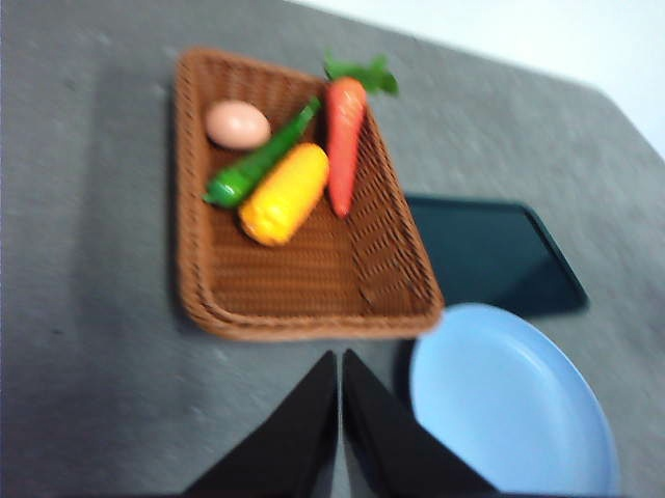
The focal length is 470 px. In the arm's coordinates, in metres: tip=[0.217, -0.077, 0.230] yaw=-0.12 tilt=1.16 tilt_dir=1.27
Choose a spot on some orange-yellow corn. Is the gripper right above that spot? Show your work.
Orange-yellow corn: at (282, 193)
Spot straight below the gripper: below the image
Offset right in the image ~ 0.006 m
Offset up in the image ~ 0.232 m
Image right, in the arm's axes = (cos(yaw), sin(yaw)) = (cos(-0.12), sin(-0.12)) = (0.993, -0.120)
Image up, in the arm's axes = (-sin(yaw), cos(yaw)) = (0.120, 0.993)
Move = offset right * image right + offset up * image up = 0.006 * (0.993, -0.120) + 0.232 * (0.120, 0.993) = (0.034, 0.230) m
New position = tip + move = (0.217, -0.077) + (0.034, 0.230) = (0.251, 0.153) m
Length of the move = sqrt(0.034**2 + 0.230**2) = 0.232 m
Lined up (within 0.02 m)? 0.232 >= 0.02, so no
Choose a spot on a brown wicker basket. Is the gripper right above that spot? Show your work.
Brown wicker basket: at (248, 274)
Spot straight below the gripper: below the image
Offset right in the image ~ -0.002 m
Offset up in the image ~ 0.186 m
Image right, in the arm's axes = (cos(yaw), sin(yaw)) = (cos(-0.12), sin(-0.12)) = (0.993, -0.120)
Image up, in the arm's axes = (-sin(yaw), cos(yaw)) = (0.120, 0.993)
Move = offset right * image right + offset up * image up = -0.002 * (0.993, -0.120) + 0.186 * (0.120, 0.993) = (0.020, 0.185) m
New position = tip + move = (0.217, -0.077) + (0.020, 0.185) = (0.237, 0.108) m
Length of the move = sqrt(0.020**2 + 0.185**2) = 0.186 m
Lined up (within 0.02 m)? 0.186 >= 0.02, so no
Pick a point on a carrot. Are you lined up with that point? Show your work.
Carrot: at (344, 140)
Spot straight below the gripper: below the image
Offset right in the image ~ 0.060 m
Offset up in the image ~ 0.336 m
Image right, in the arm's axes = (cos(yaw), sin(yaw)) = (cos(-0.12), sin(-0.12)) = (0.993, -0.120)
Image up, in the arm's axes = (-sin(yaw), cos(yaw)) = (0.120, 0.993)
Move = offset right * image right + offset up * image up = 0.060 * (0.993, -0.120) + 0.336 * (0.120, 0.993) = (0.100, 0.326) m
New position = tip + move = (0.217, -0.077) + (0.100, 0.326) = (0.317, 0.249) m
Length of the move = sqrt(0.100**2 + 0.326**2) = 0.341 m
Lined up (within 0.02 m)? 0.341 >= 0.02, so no
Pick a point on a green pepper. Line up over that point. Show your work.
Green pepper: at (255, 167)
Spot straight below the gripper: below the image
Offset right in the image ~ -0.018 m
Offset up in the image ~ 0.271 m
Image right, in the arm's axes = (cos(yaw), sin(yaw)) = (cos(-0.12), sin(-0.12)) = (0.993, -0.120)
Image up, in the arm's axes = (-sin(yaw), cos(yaw)) = (0.120, 0.993)
Move = offset right * image right + offset up * image up = -0.018 * (0.993, -0.120) + 0.271 * (0.120, 0.993) = (0.015, 0.271) m
New position = tip + move = (0.217, -0.077) + (0.015, 0.271) = (0.232, 0.194) m
Length of the move = sqrt(0.015**2 + 0.271**2) = 0.271 m
Lined up to begin with (within 0.02 m)? 0.271 >= 0.02, so no
